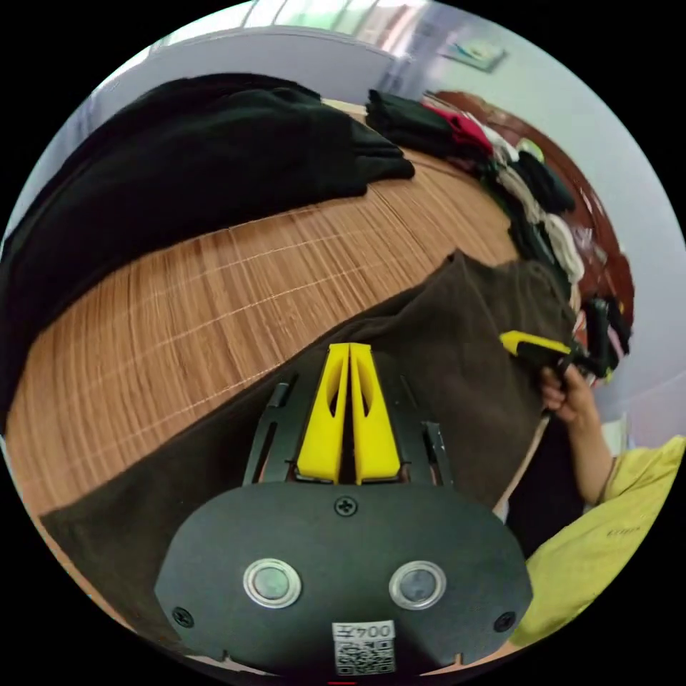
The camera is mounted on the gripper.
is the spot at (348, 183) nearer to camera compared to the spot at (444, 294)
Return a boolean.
false
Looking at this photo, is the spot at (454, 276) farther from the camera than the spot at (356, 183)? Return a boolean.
false
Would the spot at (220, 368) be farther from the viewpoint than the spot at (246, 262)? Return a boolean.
false
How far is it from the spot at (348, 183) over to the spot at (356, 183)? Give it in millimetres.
~22mm
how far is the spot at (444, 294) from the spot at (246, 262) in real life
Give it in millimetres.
~277mm
